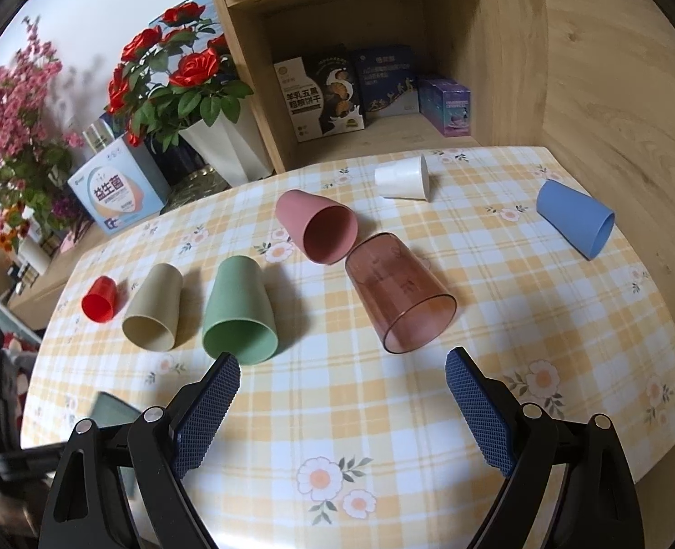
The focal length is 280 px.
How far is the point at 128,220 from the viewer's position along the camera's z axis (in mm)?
633

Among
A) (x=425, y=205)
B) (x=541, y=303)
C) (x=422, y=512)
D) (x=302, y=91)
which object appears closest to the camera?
(x=422, y=512)

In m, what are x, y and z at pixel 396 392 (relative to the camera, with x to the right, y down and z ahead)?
(0.051, 0.101, 0.222)

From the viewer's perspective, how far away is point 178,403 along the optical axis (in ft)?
0.24

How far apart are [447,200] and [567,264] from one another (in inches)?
7.43

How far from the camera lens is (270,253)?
369 mm

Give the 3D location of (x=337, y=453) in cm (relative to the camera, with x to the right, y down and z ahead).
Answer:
(0.0, 14.6, 19.8)

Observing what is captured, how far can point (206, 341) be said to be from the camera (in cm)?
23.4

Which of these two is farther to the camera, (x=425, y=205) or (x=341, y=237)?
(x=425, y=205)

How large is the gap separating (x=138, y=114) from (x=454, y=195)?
0.51 meters

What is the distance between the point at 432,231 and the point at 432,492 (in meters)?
0.29

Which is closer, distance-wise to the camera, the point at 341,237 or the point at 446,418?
the point at 446,418

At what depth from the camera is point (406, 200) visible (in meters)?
0.38

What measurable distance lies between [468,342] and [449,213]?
186mm

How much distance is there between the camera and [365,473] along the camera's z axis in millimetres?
182

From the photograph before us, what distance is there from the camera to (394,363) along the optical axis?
0.788ft

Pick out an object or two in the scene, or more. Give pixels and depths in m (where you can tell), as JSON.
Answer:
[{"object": "box", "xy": [118, 188], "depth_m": 0.550}, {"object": "clear brown cup", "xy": [400, 293]}, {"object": "table", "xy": [345, 412], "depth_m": 0.220}, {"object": "green cup", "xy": [238, 312], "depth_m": 0.228}, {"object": "wooden shelf", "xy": [390, 23]}]

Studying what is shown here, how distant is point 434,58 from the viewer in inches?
22.06
